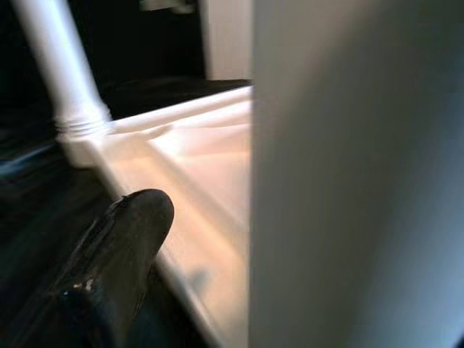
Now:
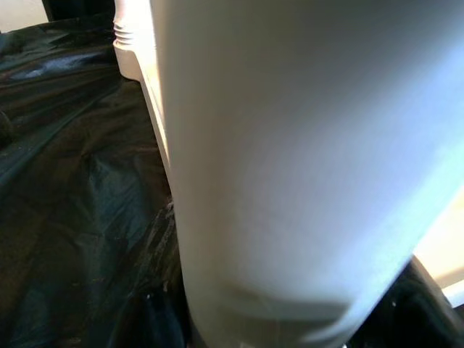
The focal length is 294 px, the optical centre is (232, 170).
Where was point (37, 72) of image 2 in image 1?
out of view
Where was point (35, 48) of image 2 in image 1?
out of view
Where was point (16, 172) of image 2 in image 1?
out of view
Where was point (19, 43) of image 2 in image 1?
out of view
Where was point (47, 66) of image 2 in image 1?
out of view
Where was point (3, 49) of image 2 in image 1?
out of view
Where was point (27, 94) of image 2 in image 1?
out of view
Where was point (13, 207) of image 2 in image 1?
out of view
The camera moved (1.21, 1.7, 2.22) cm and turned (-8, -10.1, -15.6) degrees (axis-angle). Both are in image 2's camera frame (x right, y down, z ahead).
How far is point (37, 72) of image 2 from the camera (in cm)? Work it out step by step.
In image 1: out of view, so can't triangulate
Depth ≈ 29.8 cm
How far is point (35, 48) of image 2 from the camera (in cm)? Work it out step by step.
In image 1: out of view, so can't triangulate
Depth ≈ 34.7 cm
